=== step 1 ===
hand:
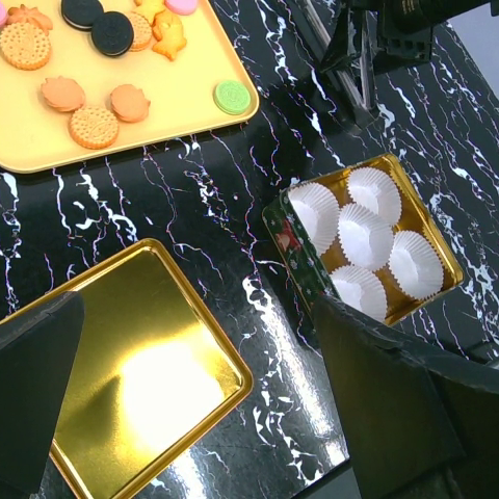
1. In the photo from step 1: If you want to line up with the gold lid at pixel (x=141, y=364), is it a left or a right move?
Left.
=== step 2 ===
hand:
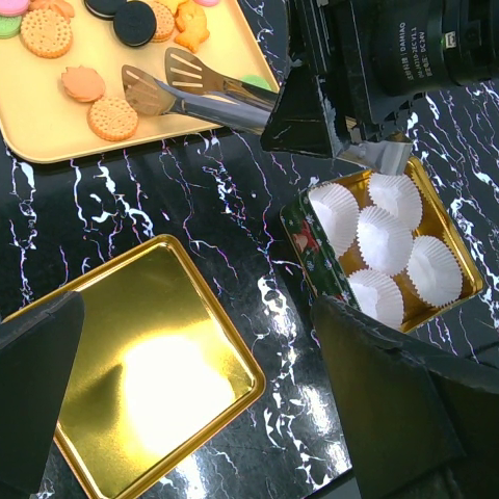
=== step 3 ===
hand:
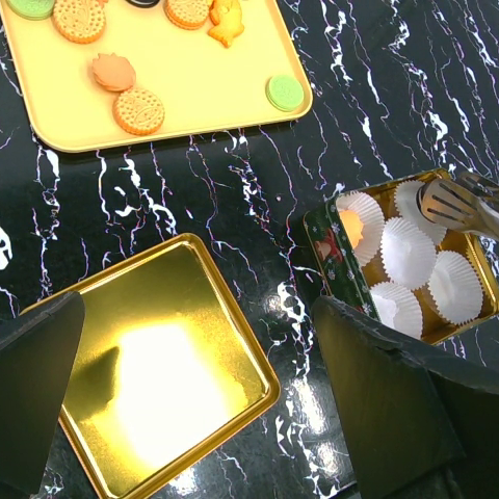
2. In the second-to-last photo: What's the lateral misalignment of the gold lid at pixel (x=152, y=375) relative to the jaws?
Left: 4.4 centimetres.
